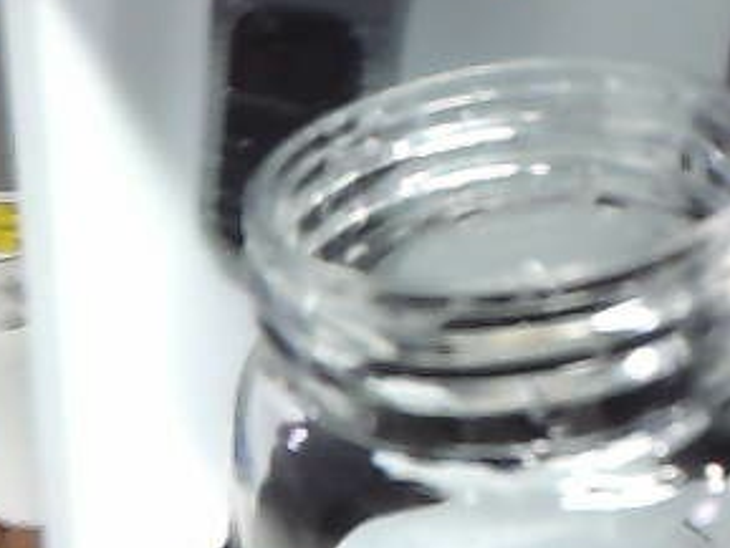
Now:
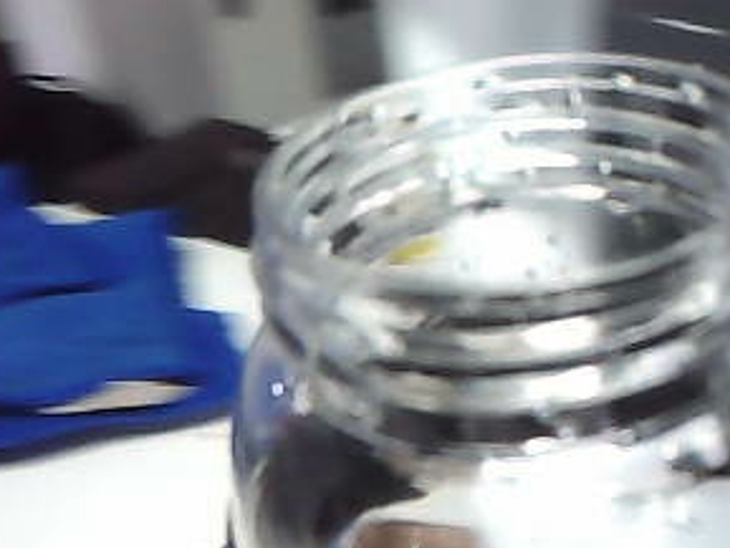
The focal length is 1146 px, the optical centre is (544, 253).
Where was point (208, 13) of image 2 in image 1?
out of view
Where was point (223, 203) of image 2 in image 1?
out of view
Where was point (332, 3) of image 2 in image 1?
out of view
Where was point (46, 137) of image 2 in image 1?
out of view
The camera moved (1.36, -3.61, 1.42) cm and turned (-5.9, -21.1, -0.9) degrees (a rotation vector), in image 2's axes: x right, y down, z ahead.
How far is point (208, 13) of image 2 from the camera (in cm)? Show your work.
In image 1: out of view, so can't triangulate
Depth: about 153.3 cm
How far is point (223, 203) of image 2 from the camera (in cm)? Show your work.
In image 1: out of view, so can't triangulate
Depth: about 57.2 cm
